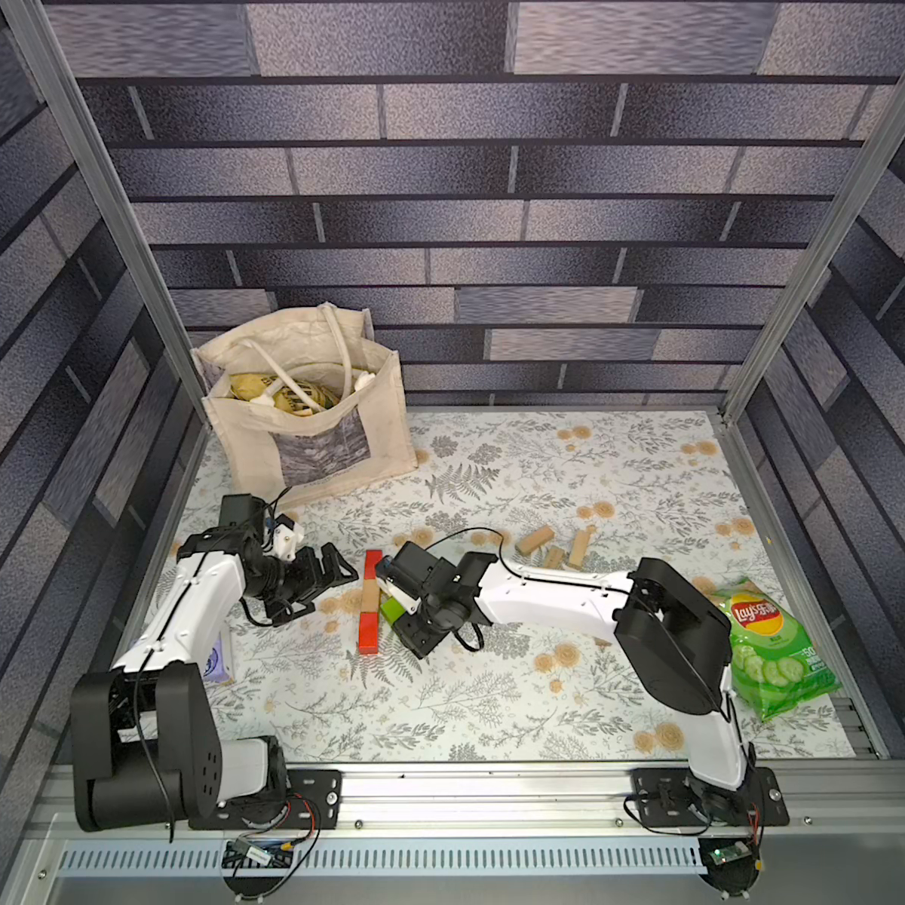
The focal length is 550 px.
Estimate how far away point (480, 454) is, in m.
1.162
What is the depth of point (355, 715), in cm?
83.1
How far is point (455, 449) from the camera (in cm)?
116.7
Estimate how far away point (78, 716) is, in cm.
41.9
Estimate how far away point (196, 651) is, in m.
0.487
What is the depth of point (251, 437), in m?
0.895
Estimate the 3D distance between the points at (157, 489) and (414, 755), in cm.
70.3
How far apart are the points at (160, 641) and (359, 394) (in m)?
0.477
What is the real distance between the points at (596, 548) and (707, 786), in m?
0.428
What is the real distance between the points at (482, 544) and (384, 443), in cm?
26.4
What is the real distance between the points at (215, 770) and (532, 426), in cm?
90.8
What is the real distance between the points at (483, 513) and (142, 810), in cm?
73.3
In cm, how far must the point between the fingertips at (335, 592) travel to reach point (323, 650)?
11.3
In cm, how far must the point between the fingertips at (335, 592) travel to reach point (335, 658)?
11.7
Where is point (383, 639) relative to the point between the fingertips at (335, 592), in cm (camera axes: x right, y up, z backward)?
7.1, -9.0, -4.5
